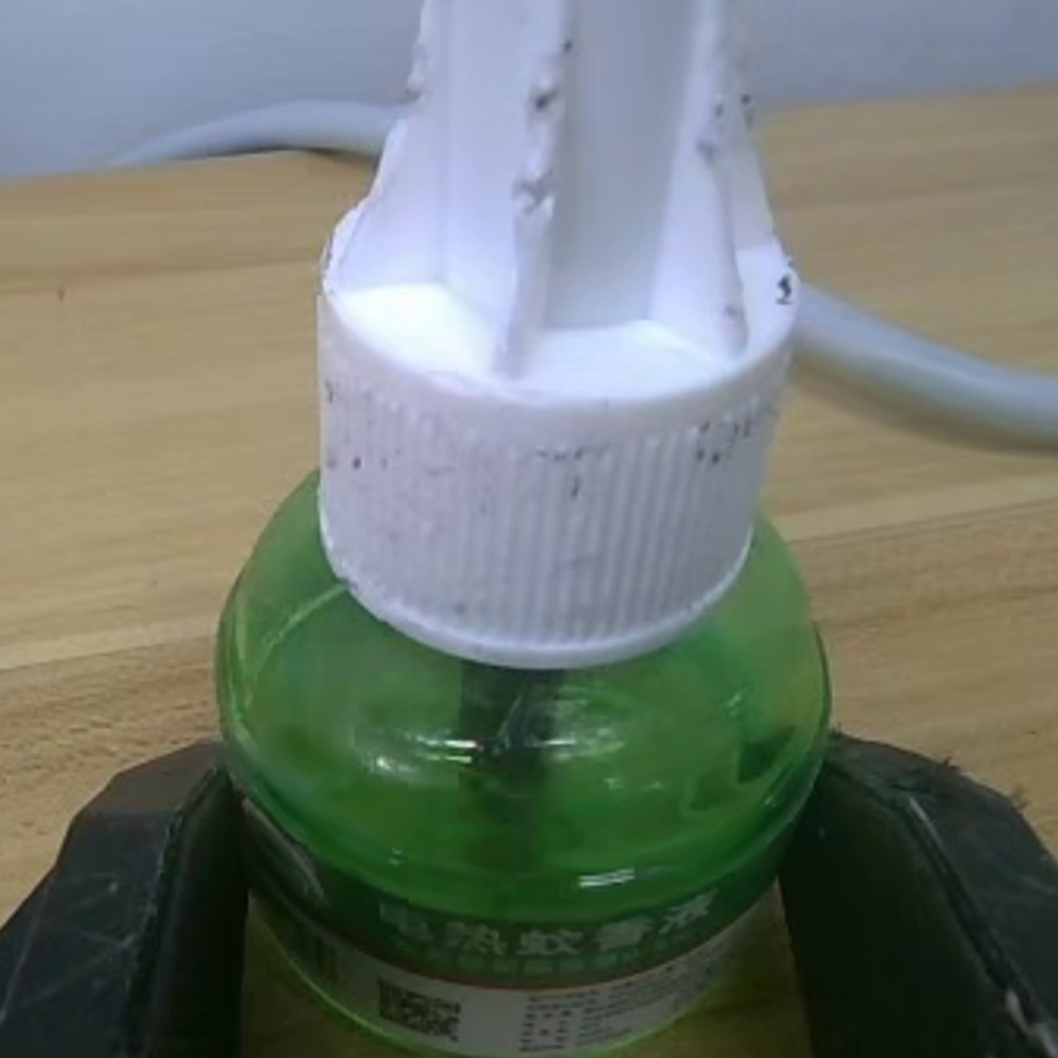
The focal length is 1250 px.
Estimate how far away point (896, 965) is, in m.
0.073
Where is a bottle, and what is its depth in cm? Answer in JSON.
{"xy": [522, 670], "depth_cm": 7.0}
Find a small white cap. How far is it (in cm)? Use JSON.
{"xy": [557, 302], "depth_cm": 5.9}
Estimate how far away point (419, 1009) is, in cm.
8.2
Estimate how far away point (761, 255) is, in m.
0.061
